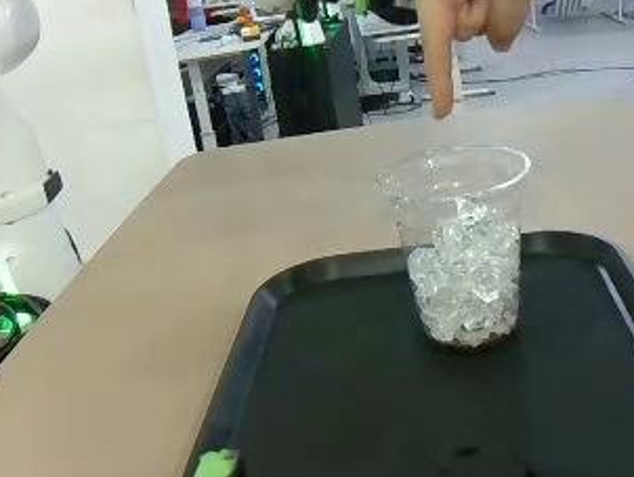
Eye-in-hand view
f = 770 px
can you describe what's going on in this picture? a clear plastic cup filled with clear, ice-like chunks sits on a black tray on a beige table, and a hand points down from above it. part of a white machine is on the left, and there are desks, cables and other equipment in the background.
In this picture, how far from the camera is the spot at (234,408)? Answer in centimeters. 42.4 cm
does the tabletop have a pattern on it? no, it looks like a plain beige surface.
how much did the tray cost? can't tell from the photo
